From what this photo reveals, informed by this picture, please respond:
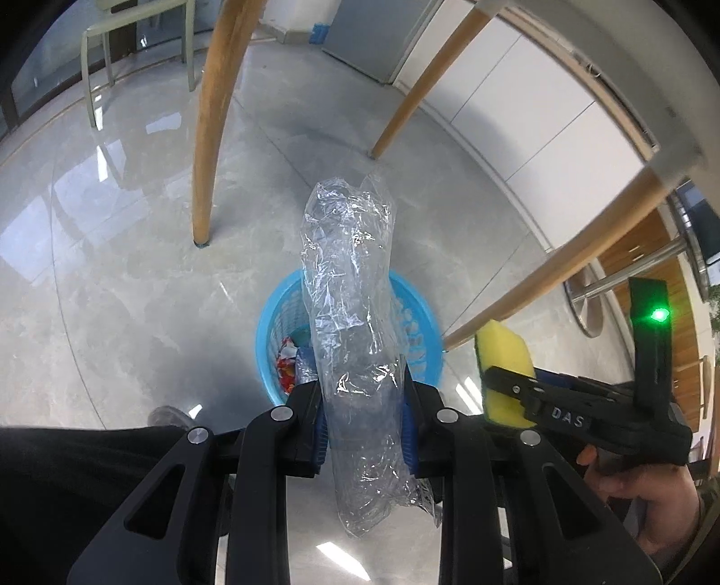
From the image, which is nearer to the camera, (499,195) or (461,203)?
(461,203)

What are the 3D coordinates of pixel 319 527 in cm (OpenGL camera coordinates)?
(-9.6, -50.1, -44.4)

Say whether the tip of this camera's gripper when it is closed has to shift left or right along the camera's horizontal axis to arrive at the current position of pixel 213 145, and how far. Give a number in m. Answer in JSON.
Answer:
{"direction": "left", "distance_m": 0.217}

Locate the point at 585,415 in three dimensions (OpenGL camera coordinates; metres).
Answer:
(0.121, -0.064, -0.104)

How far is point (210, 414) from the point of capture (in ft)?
1.511

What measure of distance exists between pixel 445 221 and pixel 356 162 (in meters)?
0.356

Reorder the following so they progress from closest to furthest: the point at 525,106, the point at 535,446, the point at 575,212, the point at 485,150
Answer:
the point at 535,446
the point at 525,106
the point at 575,212
the point at 485,150

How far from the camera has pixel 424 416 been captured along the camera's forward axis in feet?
0.260

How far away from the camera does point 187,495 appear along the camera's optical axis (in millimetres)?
38

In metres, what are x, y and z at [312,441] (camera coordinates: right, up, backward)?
(-0.015, -0.041, -0.071)

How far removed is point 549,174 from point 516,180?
0.169 meters

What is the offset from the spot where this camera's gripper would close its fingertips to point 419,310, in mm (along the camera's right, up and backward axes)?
(86, 15, -293)

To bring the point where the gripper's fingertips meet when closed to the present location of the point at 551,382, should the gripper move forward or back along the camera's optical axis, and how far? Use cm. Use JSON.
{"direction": "forward", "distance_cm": 6.4}

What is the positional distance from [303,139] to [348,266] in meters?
0.890

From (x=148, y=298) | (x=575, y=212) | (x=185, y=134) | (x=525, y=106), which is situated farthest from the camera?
(x=575, y=212)

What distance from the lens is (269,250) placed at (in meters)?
0.627

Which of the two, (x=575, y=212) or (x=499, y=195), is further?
(x=499, y=195)

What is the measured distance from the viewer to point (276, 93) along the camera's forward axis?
0.845 meters

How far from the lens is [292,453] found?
0.066 m

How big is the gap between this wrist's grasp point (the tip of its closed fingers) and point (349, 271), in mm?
59

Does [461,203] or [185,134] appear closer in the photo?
[185,134]

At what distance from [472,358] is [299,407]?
2.405ft

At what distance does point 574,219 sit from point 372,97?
1052 millimetres

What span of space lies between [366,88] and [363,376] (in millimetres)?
1431

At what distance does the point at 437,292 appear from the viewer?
0.759m

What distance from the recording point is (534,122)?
78.7 cm

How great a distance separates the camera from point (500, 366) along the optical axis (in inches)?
7.74
